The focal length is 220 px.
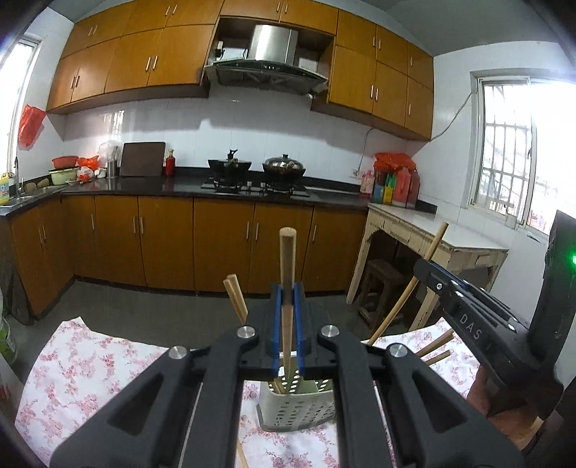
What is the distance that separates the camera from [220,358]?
0.065m

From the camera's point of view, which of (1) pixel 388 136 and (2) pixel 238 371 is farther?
(1) pixel 388 136

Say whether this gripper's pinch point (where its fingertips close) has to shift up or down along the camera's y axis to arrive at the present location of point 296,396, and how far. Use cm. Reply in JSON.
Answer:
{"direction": "down", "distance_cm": 14.8}

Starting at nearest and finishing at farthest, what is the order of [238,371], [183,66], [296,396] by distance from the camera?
[238,371], [296,396], [183,66]

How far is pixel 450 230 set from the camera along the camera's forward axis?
104.5 cm

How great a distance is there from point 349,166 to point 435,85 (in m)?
1.321

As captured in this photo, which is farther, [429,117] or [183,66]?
[429,117]

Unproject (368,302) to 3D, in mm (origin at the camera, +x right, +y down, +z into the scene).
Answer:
(612, 515, 1546)

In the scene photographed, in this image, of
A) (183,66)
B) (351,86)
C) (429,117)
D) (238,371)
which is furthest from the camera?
(429,117)

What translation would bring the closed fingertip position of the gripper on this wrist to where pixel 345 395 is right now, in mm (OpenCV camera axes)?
(17, 12, -80)

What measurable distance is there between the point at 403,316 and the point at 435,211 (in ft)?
3.172

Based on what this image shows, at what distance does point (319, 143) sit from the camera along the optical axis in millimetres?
1830

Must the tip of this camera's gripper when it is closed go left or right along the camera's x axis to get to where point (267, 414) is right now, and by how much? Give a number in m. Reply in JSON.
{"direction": "left", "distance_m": 0.026}

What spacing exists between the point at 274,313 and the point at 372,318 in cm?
149.5

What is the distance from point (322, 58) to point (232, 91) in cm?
82.4

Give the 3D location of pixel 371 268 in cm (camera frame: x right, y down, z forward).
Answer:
(55.7, 22.0, 137.9)

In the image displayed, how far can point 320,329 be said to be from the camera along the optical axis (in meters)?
0.083

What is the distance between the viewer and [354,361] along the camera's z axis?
0.209 feet

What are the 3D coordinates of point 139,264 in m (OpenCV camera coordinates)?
(-1.034, 0.205, 1.285)

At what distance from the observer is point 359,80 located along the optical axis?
4.402 ft

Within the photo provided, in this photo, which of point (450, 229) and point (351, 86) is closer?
point (450, 229)

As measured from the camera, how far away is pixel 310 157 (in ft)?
6.091

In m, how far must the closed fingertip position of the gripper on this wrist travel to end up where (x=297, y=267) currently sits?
1.444

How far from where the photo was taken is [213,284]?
4.837 feet

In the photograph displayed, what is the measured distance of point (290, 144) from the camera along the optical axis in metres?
1.783

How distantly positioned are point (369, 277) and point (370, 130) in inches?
55.60

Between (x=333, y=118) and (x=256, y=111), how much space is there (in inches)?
27.03
